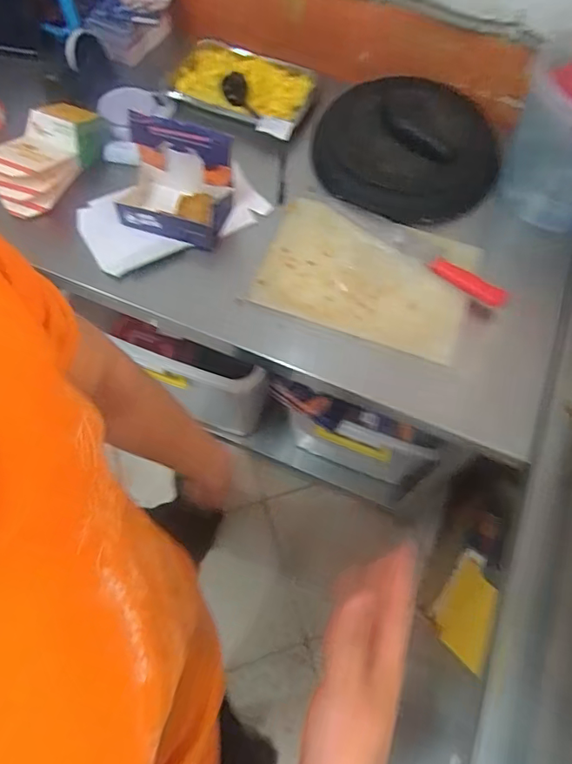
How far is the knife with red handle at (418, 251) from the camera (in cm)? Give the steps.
Edges: (330, 198), (500, 308)
Physical size: about 35.6 cm
Size in pixels = sqrt((500 - 330)^2 + (308 - 198)^2) = 202 px
Focal length: about 520 px
Distance = focal length * physical size / size in pixels = 520 * 35.6 / 202 = 91.6 cm
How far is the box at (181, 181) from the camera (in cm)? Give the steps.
Edges: (188, 122), (166, 237)
Physical size: about 19.7 cm
Size in pixels = sqrt((188 - 166)^2 + (237 - 122)^2) = 117 px
Distance = focal length * physical size / size in pixels = 520 * 19.7 / 117 = 87.6 cm
